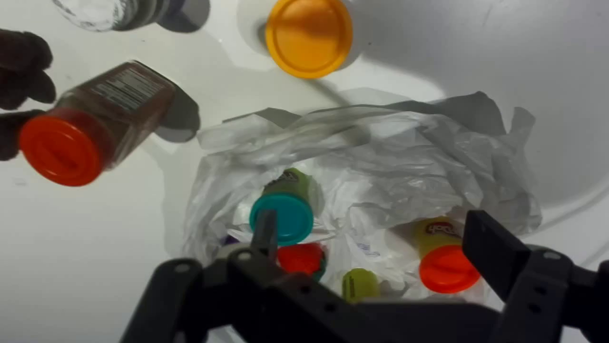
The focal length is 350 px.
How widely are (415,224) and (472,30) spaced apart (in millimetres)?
171

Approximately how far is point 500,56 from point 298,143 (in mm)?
163

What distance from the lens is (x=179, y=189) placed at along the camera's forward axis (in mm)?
331

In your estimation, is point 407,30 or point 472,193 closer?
point 407,30

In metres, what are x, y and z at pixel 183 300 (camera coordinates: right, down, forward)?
(-0.033, 0.034, 0.093)

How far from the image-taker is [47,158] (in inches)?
7.54

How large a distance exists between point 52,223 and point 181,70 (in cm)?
22.9

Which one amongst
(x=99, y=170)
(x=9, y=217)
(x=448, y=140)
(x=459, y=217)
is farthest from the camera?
(x=9, y=217)

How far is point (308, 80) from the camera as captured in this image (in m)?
0.271

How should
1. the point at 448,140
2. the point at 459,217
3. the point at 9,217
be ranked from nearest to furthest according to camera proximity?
1. the point at 448,140
2. the point at 459,217
3. the point at 9,217

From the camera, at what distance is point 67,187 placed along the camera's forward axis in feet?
1.101

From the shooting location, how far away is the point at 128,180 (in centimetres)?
32.8

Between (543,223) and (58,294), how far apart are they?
1.777 ft

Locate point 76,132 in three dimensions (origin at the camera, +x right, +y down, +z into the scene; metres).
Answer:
(-0.120, -0.022, 0.183)

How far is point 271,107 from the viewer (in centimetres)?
28.4

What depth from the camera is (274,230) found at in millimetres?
137

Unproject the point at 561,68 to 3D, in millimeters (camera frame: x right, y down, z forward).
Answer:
(188, -78, 258)

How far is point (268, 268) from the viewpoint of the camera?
10.7 centimetres

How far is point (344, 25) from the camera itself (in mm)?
198

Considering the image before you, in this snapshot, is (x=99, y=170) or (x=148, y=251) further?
(x=148, y=251)

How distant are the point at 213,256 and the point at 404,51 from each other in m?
0.241

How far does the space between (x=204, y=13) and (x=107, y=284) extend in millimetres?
332

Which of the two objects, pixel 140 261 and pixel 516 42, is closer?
pixel 516 42
